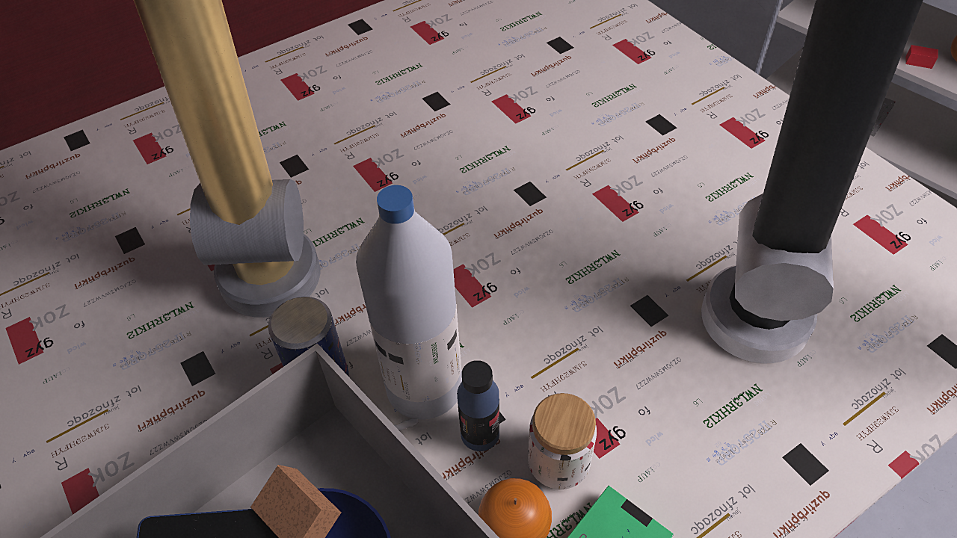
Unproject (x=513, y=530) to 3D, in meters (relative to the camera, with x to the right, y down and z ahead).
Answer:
(0.032, 0.244, 0.724)

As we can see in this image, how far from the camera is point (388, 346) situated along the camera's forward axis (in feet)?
2.48

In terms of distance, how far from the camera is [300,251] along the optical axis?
0.94 m

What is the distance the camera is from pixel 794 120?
2.228 ft

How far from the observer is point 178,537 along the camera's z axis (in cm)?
68.1

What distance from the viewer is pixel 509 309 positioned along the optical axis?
0.95 metres

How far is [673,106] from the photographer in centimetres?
118.2

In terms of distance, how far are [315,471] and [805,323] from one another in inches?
22.57

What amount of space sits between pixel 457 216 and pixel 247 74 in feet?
1.54

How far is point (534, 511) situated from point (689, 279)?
1.276 ft

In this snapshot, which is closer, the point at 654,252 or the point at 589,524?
the point at 589,524

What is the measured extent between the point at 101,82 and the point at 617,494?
3.164 feet

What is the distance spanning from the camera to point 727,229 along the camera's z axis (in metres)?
1.03

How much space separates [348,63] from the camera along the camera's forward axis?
1.27 m

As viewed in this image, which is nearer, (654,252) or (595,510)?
(595,510)

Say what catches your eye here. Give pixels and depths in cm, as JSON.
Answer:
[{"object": "box", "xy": [294, 506], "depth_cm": 68.3}, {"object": "jar", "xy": [561, 441], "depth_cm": 74.0}]

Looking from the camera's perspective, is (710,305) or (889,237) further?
(889,237)

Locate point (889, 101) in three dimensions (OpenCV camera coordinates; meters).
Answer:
(1.050, -0.427, 1.982)
